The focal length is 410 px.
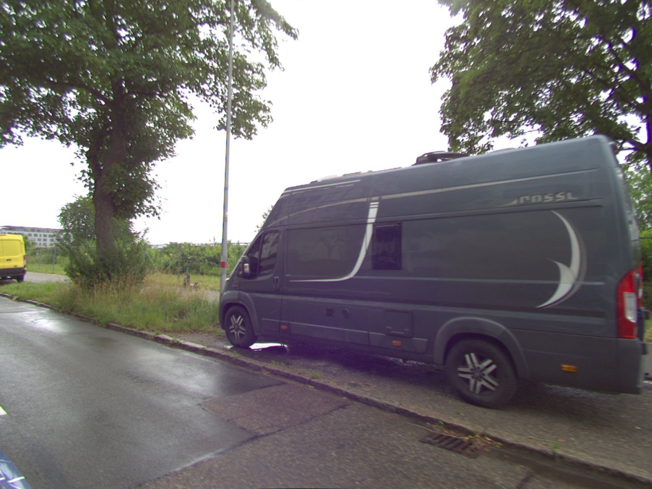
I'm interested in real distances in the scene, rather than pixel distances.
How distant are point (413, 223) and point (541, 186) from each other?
1379 millimetres

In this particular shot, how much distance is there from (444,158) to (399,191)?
68 cm

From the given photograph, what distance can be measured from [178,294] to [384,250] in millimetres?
6935

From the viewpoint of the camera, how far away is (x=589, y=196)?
151 inches

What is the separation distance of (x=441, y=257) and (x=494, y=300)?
0.69 m

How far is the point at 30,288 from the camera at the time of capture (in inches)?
568

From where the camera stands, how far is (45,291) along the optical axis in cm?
1434

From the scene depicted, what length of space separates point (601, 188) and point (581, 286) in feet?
2.86

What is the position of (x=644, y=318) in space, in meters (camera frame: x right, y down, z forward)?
(2.76, 0.62, 3.68)

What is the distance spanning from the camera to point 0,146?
1210 cm

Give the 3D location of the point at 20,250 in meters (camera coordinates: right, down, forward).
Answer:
(-15.90, 0.32, 20.33)

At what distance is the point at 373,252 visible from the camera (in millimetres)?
5151

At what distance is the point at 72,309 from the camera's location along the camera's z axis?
10.3 meters

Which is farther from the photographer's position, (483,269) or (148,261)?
(148,261)

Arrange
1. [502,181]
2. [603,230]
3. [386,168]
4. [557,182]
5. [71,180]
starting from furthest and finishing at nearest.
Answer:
[71,180]
[386,168]
[502,181]
[557,182]
[603,230]

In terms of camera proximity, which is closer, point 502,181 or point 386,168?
point 502,181

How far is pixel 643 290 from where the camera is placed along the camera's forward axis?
3677mm

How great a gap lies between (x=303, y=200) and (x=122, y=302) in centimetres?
716

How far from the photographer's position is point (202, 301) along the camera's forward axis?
9987 mm

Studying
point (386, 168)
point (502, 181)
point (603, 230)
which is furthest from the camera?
point (386, 168)

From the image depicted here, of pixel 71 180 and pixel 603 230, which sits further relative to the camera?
pixel 71 180

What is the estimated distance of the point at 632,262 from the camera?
3.62m

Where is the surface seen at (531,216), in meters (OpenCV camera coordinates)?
(2.03, -0.27, 4.14)
